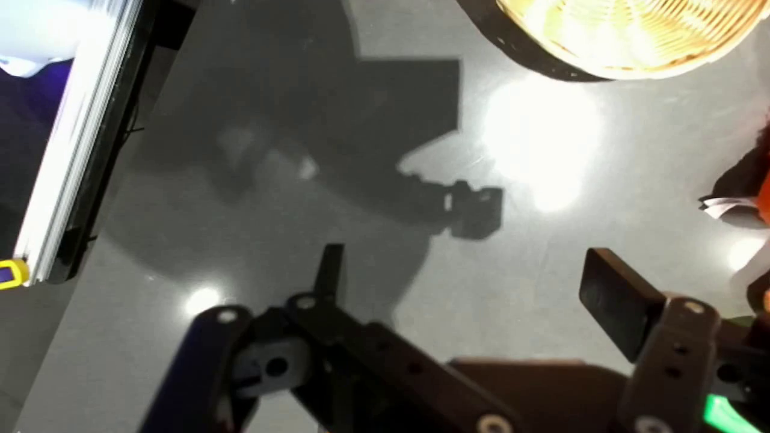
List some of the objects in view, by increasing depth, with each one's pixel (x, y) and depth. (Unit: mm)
1. wicker basket: [611, 39], 279 mm
2. yellow plastic part: [18, 268], 443 mm

